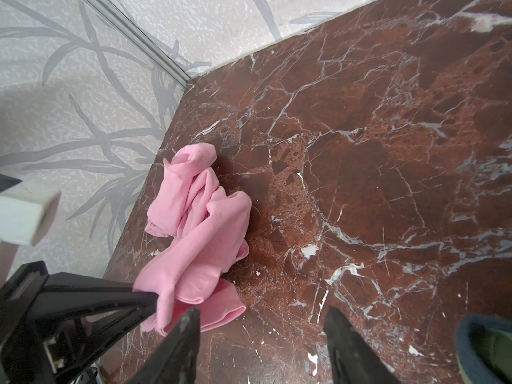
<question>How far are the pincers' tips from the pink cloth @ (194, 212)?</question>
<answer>25.9 cm</answer>
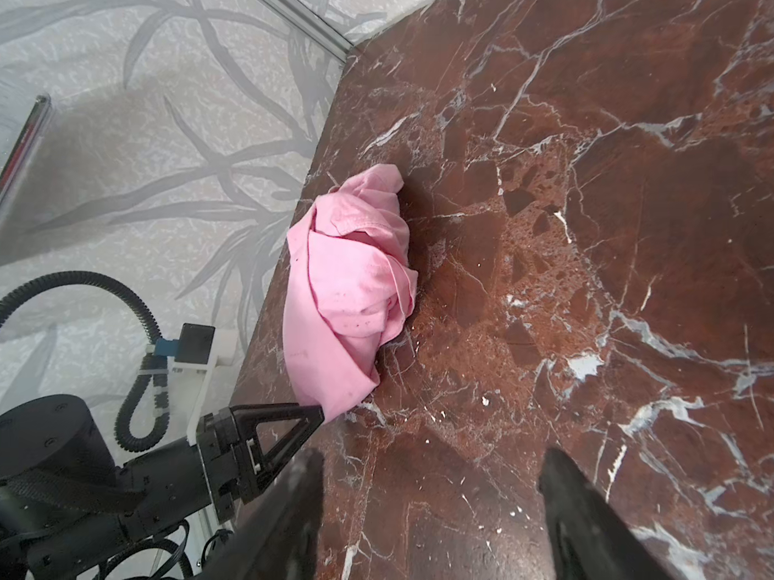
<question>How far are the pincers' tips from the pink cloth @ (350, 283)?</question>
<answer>24.4 cm</answer>
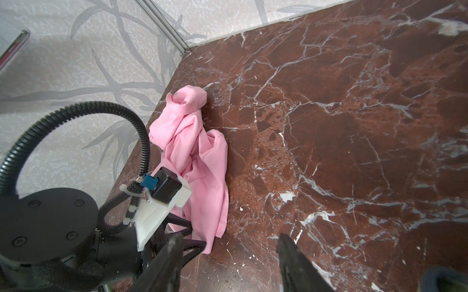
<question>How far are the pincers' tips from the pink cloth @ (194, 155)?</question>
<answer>27.4 cm</answer>
